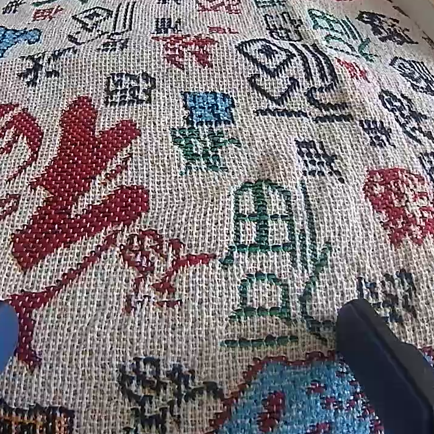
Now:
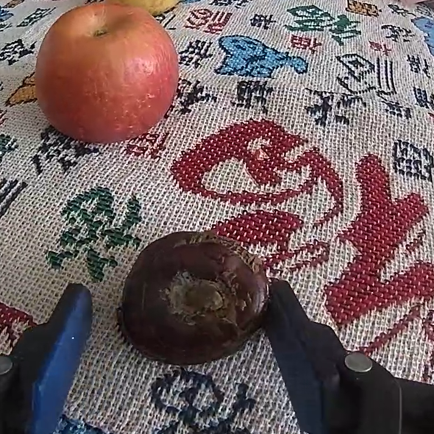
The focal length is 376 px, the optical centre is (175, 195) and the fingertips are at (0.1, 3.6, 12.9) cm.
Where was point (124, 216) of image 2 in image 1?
out of view
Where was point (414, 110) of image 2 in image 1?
[138, 39]
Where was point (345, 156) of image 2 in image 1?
[52, 107]
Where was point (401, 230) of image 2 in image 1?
[102, 161]
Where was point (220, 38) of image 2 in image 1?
out of view
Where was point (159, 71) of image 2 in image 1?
out of view
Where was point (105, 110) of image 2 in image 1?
out of view
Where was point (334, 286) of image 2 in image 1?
[21, 233]
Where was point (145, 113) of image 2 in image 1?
out of view
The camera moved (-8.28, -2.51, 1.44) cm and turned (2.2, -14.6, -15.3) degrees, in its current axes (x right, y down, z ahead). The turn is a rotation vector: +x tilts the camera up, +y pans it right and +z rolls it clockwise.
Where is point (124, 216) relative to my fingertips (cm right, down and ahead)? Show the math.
In image 1: out of view, so can't triangulate
Estimated depth ≈ 14.9 cm
Right of the camera = (x - centre x) · depth / focal length = (124 - 175) · 14.9 / 376 = -2.0 cm
Down from the camera = (y - centre y) · depth / focal length = (216 - 195) · 14.9 / 376 = 0.8 cm
From the fingertips = (right, down, depth) - fingertips = (-2.0, 0.8, 14.9) - (0.1, 3.6, 12.9) = (-2.1, -2.8, 2.0) cm
Would closing now pinch that exact spot? no
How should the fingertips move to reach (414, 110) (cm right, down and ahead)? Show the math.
In image 1: (138, 39)
Lens distortion: too large to triangulate
Estimated depth ≈ 17.6 cm
Right of the camera ≈ 13.5 cm
Down from the camera ≈ -4.8 cm
From the fingertips = (right, down, depth) - fingertips = (13.5, -4.8, 17.6) - (0.1, 3.6, 12.9) = (13.4, -8.4, 4.7) cm
Would closing now pinch that exact spot? no
